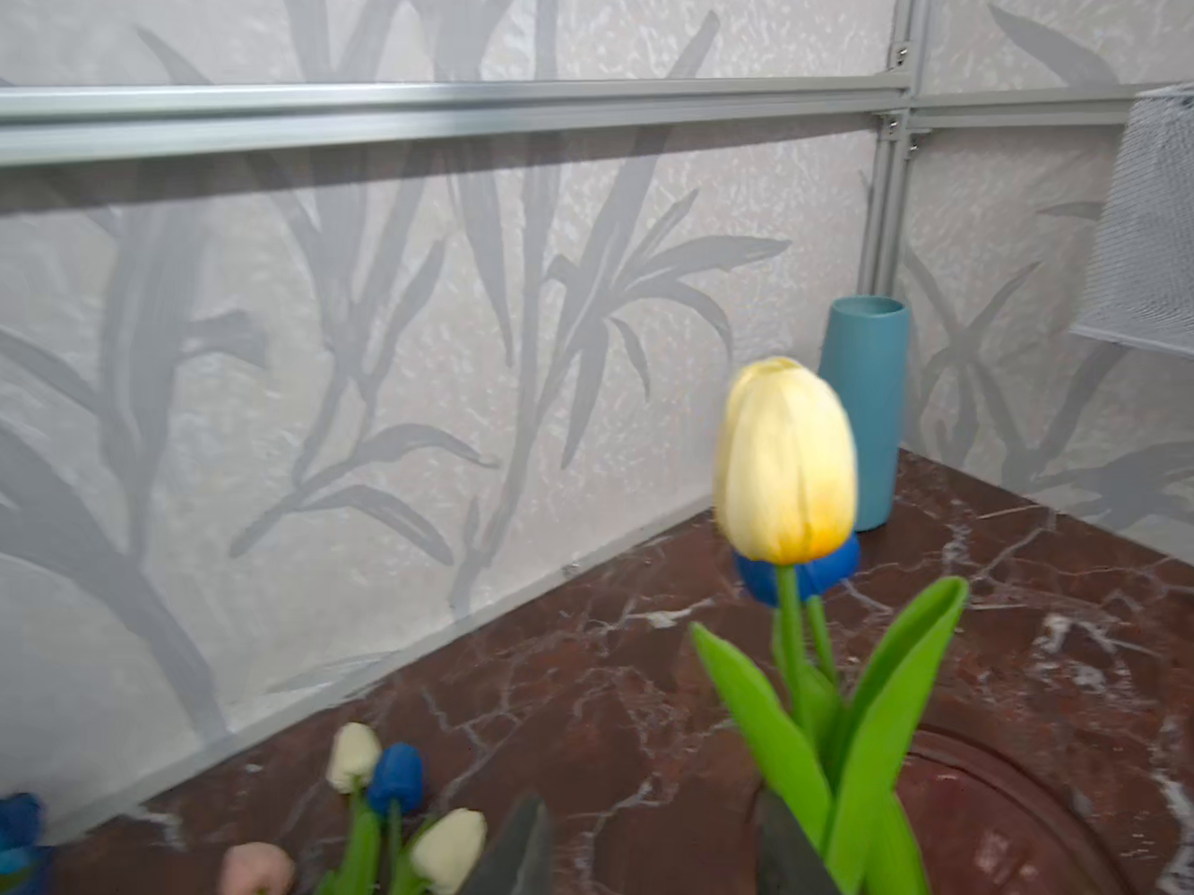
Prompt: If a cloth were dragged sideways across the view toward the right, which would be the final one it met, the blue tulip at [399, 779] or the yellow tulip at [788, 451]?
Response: the yellow tulip

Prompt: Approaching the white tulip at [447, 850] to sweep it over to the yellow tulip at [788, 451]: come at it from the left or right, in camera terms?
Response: left

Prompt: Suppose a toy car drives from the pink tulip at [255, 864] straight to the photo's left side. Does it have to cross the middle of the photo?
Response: no

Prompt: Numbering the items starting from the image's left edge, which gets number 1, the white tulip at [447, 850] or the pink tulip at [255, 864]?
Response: the pink tulip

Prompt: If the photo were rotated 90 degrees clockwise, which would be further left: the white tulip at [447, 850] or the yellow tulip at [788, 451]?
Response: the white tulip

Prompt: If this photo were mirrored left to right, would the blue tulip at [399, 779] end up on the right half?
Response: yes

